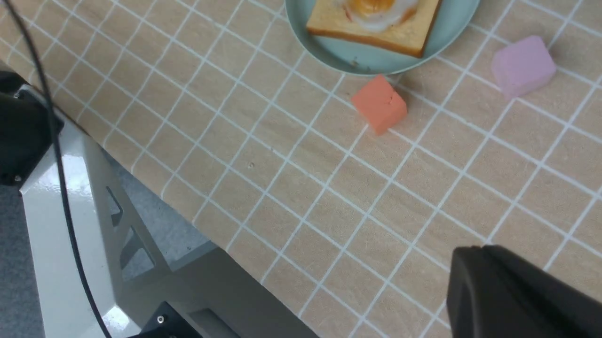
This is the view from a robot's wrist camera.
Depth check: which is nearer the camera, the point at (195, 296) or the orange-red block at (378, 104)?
The orange-red block at (378, 104)
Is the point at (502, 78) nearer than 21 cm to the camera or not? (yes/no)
No
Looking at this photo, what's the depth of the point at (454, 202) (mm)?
Approximately 389 mm
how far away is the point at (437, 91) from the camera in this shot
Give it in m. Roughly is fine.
Approximately 0.41 m
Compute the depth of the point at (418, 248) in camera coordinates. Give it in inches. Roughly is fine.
Approximately 15 in
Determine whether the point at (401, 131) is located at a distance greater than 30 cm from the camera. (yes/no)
Yes
